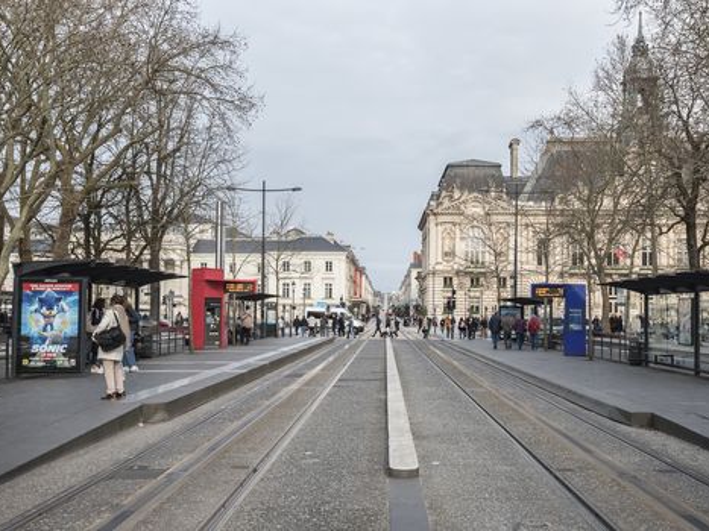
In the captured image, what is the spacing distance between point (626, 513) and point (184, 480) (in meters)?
4.20

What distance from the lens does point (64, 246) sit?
30.6m

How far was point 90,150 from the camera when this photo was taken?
2859 cm

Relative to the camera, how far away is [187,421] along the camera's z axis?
12964 mm

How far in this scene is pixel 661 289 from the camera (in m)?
23.0

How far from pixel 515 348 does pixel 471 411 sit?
27.2 meters

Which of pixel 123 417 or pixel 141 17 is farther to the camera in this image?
pixel 141 17

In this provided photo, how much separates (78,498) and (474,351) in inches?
1218

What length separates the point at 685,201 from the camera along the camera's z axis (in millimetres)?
26764

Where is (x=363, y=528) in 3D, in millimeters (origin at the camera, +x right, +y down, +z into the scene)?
(71, 2005, 6340)

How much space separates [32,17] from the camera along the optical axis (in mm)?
17119

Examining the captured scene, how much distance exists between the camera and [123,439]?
11114 mm

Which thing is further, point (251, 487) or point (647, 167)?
point (647, 167)

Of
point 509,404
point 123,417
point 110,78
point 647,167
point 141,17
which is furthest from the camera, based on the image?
point 647,167

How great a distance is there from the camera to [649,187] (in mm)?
29519

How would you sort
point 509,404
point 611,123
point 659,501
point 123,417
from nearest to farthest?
point 659,501, point 123,417, point 509,404, point 611,123

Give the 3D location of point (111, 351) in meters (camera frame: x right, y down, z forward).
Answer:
(-3.96, 1.40, 13.88)

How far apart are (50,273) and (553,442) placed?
1304 cm

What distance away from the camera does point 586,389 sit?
16761 millimetres

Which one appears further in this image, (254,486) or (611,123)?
(611,123)

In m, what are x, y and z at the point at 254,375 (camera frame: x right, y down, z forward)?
(-2.54, 2.80, 21.39)

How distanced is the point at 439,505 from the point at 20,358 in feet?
45.6

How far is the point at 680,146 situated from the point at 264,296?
86.2ft
